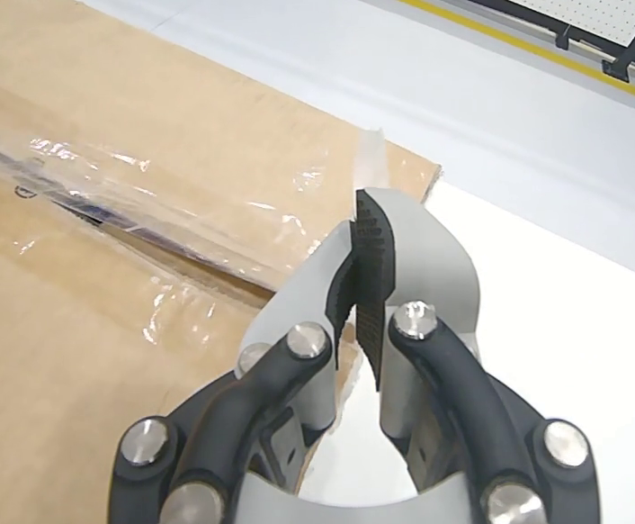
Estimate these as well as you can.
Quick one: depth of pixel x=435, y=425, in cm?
around 8.3 centimeters

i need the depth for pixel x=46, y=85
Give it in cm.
around 22.7 centimeters

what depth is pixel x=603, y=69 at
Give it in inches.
around 69.8 inches

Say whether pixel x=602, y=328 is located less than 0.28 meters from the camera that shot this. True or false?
false

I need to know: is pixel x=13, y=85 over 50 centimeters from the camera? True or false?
false

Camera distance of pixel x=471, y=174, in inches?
around 50.8 inches

